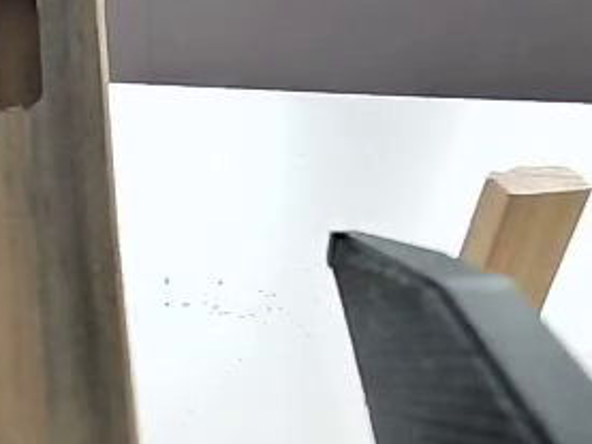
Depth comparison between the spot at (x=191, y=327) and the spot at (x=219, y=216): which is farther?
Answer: the spot at (x=219, y=216)
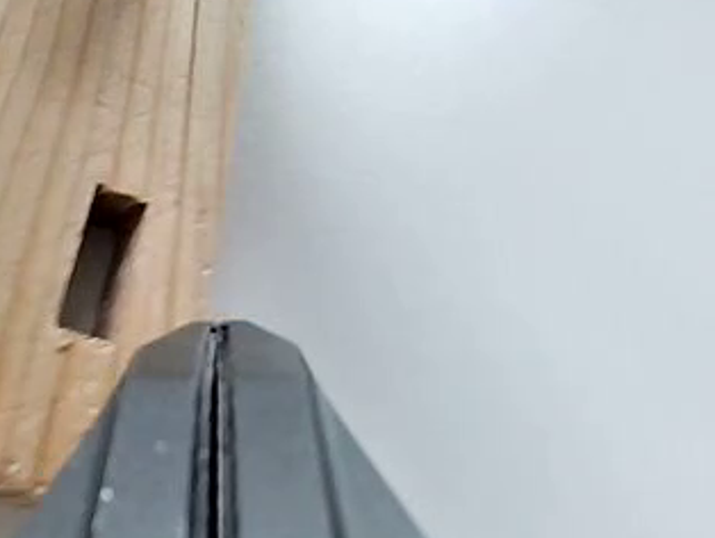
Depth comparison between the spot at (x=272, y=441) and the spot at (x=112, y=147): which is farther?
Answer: the spot at (x=112, y=147)
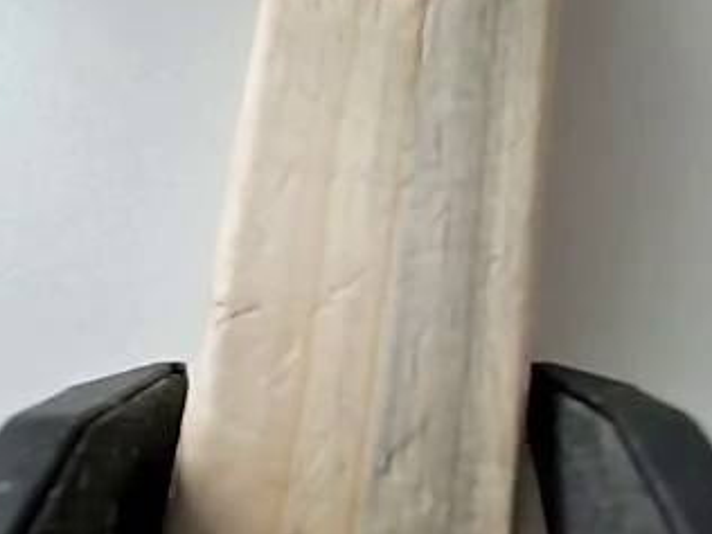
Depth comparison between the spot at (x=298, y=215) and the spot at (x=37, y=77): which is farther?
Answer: the spot at (x=37, y=77)
